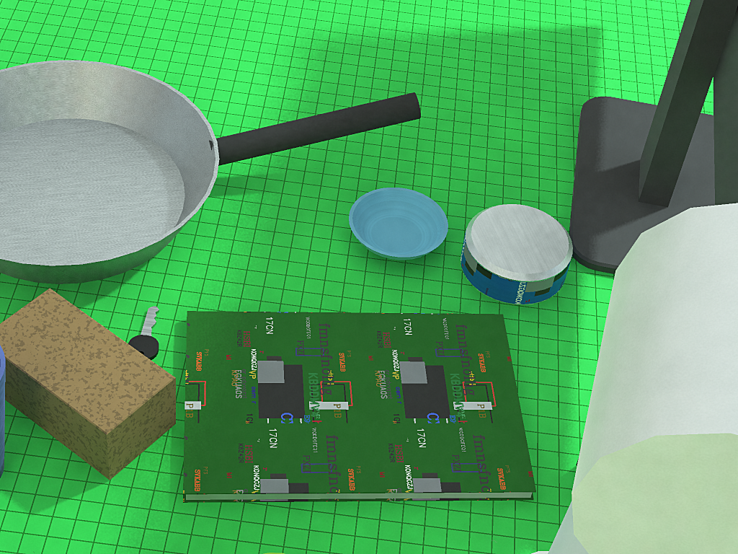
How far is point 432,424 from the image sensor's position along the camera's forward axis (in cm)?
98.0

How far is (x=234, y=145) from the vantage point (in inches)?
43.78

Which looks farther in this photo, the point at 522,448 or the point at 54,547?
the point at 522,448

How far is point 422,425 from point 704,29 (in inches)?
14.31

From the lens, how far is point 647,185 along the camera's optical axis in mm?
1151

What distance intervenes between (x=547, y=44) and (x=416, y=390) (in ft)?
1.519

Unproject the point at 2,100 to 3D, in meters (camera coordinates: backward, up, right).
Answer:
(-1.152, 0.146, -0.304)

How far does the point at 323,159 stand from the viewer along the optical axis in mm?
1179

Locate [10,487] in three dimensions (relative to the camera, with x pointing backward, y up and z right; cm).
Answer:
(-92.3, -14.0, -23.8)

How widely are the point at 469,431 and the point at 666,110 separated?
31.7cm

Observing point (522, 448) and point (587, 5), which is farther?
point (587, 5)

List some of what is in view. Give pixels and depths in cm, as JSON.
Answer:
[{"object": "key", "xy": [145, 336], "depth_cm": 102.0}, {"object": "bowl", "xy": [398, 223], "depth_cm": 112.8}]

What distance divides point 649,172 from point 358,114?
0.800 feet

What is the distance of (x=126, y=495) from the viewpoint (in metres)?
0.927

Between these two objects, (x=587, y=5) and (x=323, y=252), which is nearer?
(x=323, y=252)

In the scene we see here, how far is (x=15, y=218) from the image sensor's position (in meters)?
1.089

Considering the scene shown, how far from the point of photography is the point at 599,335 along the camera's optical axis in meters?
1.069

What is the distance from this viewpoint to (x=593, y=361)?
1.050 metres
